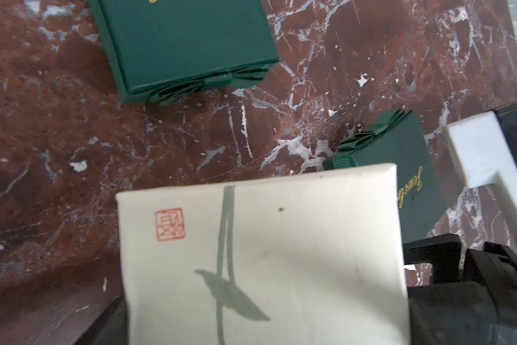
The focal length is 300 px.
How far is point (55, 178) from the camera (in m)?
0.138
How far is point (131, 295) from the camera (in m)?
0.089
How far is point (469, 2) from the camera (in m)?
0.415
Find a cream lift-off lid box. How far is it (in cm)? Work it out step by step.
Position in the image: (264, 282)
Endpoints: (128, 307), (406, 289)
Size in pixels = sqrt((406 - 128)^2 + (307 - 289)^2) = 279 px
True size: about 8.1 cm
Depth = focal length * true size / size in pixels = 300 * 8.1 / 279 = 8.7 cm
